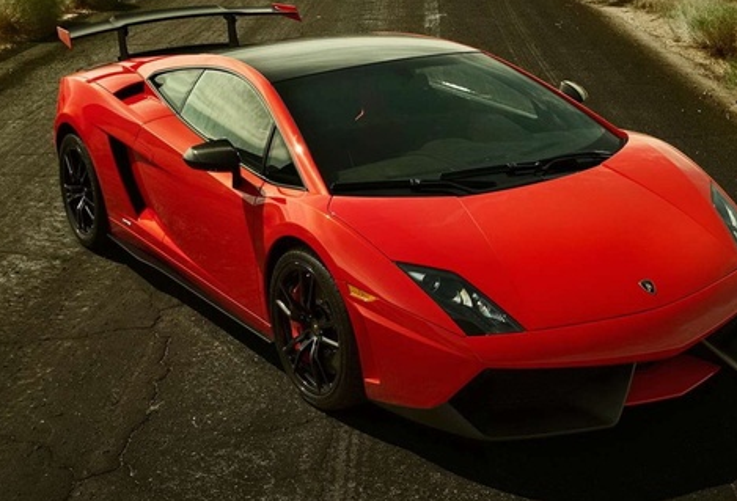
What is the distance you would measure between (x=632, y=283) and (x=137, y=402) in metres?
2.24

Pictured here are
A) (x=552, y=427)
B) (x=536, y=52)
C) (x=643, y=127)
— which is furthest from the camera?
(x=536, y=52)

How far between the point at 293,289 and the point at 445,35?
10495mm

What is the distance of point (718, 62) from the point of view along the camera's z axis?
13.0m

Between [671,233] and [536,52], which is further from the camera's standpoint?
[536,52]

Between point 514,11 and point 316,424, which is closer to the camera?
point 316,424

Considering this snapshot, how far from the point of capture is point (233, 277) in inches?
200

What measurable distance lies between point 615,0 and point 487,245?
15.5 metres

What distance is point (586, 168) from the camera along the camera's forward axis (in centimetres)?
479

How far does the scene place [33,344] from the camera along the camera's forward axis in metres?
5.43

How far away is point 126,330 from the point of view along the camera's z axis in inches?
219

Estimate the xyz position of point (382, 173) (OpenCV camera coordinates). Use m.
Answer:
(0.06, -0.33, 4.61)

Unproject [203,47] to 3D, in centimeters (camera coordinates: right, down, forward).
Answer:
(-100, -123, 647)

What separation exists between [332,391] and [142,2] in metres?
16.4

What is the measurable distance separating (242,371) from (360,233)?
119 centimetres

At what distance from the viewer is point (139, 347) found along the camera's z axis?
5351 millimetres

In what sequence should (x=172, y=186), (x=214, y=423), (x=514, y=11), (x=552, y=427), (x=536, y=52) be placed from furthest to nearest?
1. (x=514, y=11)
2. (x=536, y=52)
3. (x=172, y=186)
4. (x=214, y=423)
5. (x=552, y=427)

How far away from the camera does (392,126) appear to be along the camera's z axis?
4919mm

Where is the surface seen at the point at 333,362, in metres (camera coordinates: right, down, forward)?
(-0.14, 0.46, 4.44)

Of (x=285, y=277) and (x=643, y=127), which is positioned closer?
(x=285, y=277)

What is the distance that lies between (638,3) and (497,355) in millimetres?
15062

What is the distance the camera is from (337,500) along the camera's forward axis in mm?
3958

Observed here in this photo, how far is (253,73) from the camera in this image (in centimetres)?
524
